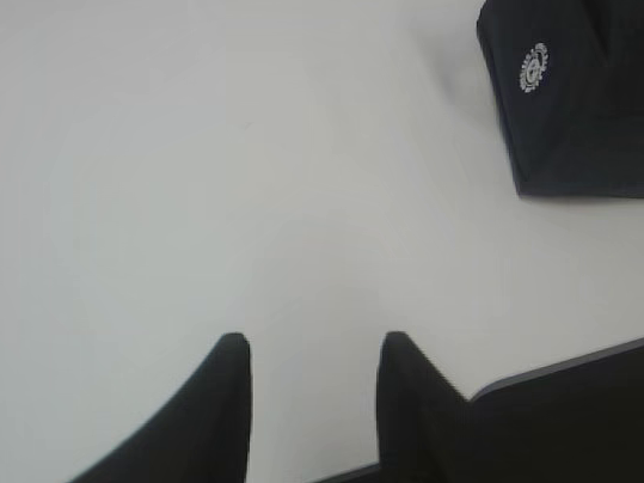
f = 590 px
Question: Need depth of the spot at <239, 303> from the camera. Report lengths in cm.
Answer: 41.2 cm or so.

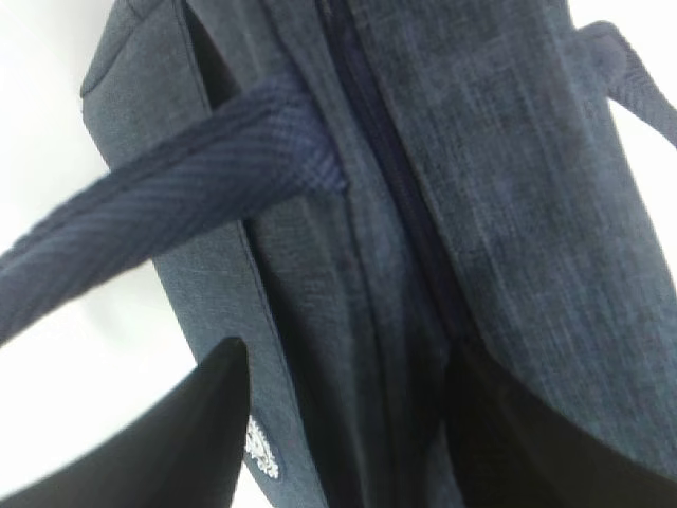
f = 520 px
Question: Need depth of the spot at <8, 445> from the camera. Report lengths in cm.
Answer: 24.4 cm or so.

